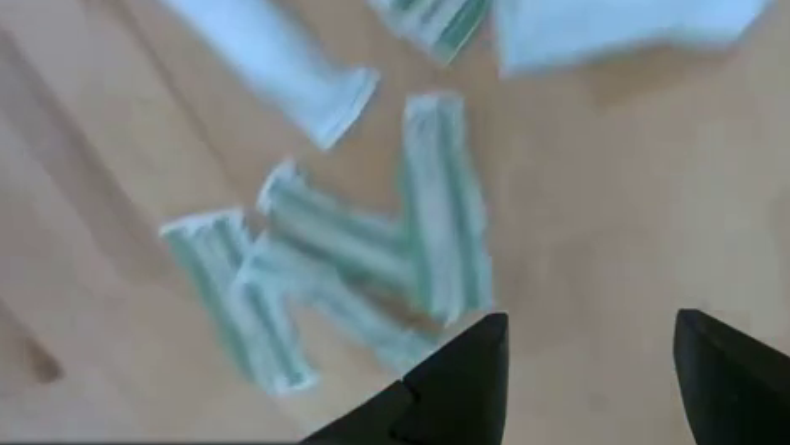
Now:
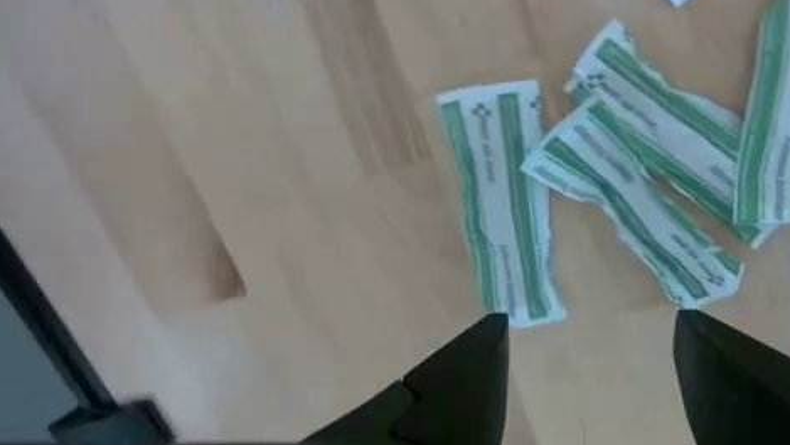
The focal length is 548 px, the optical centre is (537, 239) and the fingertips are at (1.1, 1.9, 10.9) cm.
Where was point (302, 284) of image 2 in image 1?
[108, 367]
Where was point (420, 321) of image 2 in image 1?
[206, 392]
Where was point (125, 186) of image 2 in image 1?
out of view
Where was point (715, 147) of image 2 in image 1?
[389, 253]
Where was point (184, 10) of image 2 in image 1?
out of view
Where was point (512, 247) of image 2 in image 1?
[259, 335]
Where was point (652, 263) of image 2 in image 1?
[368, 342]
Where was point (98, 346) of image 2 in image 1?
out of view
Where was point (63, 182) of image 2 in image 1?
out of view
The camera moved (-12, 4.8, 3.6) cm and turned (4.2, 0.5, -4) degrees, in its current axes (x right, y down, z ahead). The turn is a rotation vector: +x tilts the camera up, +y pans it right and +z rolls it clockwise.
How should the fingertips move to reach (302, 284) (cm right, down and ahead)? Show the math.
Match in image 1: (108, 367)
Lens distortion: small
Corrected for the turn = (108, 367) rotated by (-4.2, -0.5, 4) degrees = (83, 380)
Parallax in x = 83 - 302 = -219 px
Pixels from centre = 83 - 537 = -454 px
Depth = (focal length * move right - pixels from centre * move ahead) / parallax = (548 * (-12) - (-454) * 3.6) / (-219) = (-6576 - (-1634.4)) / (-219) = -4941.6 / (-219) = 22.6 cm
Right of the camera = (x - centre x) * depth / focal length = (302 - 537) * 22.6 / 548 = -9.7 cm
Down from the camera = (y - centre y) * depth / focal length = (284 - 239) * 22.6 / 548 = 1.9 cm
Offset = (right, down, depth) - fingertips = (-9.7, 1.9, 22.6) - (1.1, 1.9, 10.9) = (-10.8, 0.0, 11.7) cm
If I closed now, would that point be between the fingertips? no
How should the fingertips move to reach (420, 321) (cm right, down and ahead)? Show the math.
Match in image 1: (206, 392)
Lens distortion: small
Corrected for the turn = (206, 392) rotated by (-4.2, -0.5, 4) degrees = (180, 413)
Parallax in x = 180 - 420 = -240 px
Pixels from centre = 180 - 537 = -357 px
Depth = (focal length * move right - pixels from centre * move ahead) / parallax = (548 * (-12) - (-357) * 3.6) / (-240) = (-6576 - (-1285.2)) / (-240) = -5290.8 / (-240) = 22.0 cm
Right of the camera = (x - centre x) * depth / focal length = (420 - 537) * 22.0 / 548 = -4.7 cm
Down from the camera = (y - centre y) * depth / focal length = (321 - 239) * 22.0 / 548 = 3.3 cm
Offset = (right, down, depth) - fingertips = (-4.7, 3.3, 22.0) - (1.1, 1.9, 10.9) = (-5.8, 1.4, 11.1) cm
If I closed now, would that point be between the fingertips? no
